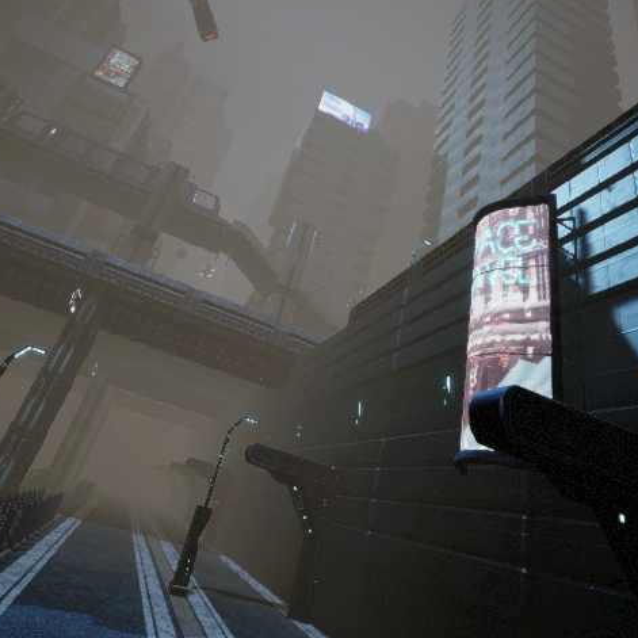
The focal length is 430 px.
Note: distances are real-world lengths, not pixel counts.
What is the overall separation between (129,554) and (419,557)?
1295cm

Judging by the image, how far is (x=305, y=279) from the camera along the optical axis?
6041 cm

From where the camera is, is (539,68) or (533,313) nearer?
(533,313)

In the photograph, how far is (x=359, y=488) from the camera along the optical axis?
15.2 metres

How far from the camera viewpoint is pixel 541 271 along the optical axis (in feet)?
35.5

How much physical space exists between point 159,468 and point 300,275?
33.9m

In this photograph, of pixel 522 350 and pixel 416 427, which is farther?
pixel 416 427

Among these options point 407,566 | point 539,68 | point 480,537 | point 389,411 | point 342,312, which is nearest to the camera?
point 480,537

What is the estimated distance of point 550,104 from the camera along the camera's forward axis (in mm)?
40447

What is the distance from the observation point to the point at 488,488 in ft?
32.9

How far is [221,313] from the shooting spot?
27178 mm

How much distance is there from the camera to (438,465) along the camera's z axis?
12.2 metres

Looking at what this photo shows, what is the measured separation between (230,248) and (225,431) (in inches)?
765

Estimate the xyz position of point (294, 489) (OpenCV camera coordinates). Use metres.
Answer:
(-0.93, 6.18, 16.30)

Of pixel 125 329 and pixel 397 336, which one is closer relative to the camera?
pixel 397 336

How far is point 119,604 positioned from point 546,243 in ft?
45.7

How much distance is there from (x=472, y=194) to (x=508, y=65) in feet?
53.1

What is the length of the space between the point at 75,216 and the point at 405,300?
1883 inches

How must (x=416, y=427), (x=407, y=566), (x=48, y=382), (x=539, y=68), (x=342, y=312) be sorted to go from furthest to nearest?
(x=342, y=312)
(x=539, y=68)
(x=48, y=382)
(x=416, y=427)
(x=407, y=566)

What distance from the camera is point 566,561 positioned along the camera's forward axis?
790 cm

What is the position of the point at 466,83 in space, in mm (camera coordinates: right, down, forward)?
(19254, -31010, 55551)

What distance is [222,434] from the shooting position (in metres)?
43.2

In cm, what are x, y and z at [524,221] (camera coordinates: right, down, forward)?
(567, -274, 1206)
